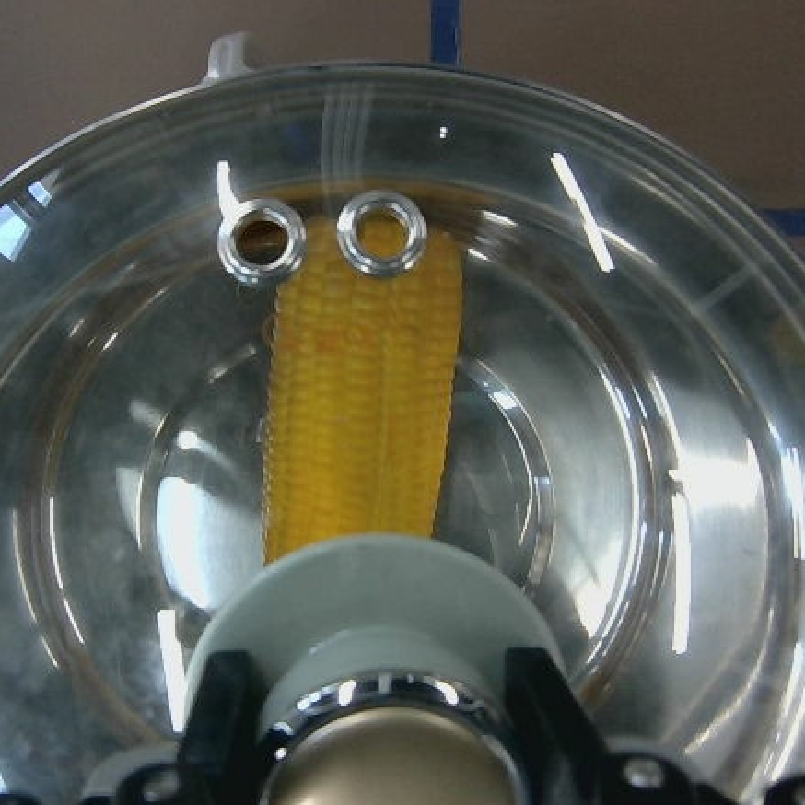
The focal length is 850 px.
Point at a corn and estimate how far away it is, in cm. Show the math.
Location: (361, 417)
Edges: (270, 387), (450, 401)
Apparent size = √((450 - 270)² + (401 - 387)²) = 181 px
Physical size ≈ 4.9 cm
Distance = focal length × physical size / apparent size = 850 × 4.9 / 181 = 23.0 cm
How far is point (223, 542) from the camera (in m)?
0.274
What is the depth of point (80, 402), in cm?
23.8
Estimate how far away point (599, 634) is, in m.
0.260
